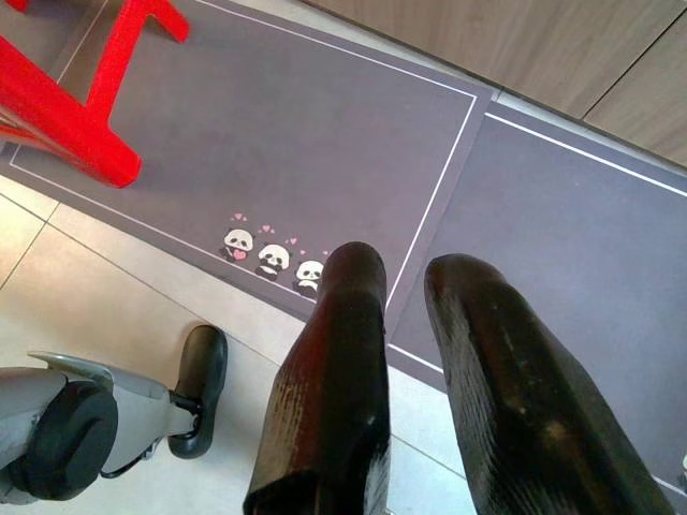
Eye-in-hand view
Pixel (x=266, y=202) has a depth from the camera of 68.4 cm.
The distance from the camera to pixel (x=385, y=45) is 72.0 cm.
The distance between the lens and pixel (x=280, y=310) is 65.6 cm.
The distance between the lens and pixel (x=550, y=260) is 63.7 cm.
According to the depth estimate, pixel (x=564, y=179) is 65.6 cm from the camera.
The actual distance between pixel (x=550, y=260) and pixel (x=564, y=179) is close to 12.7 cm.
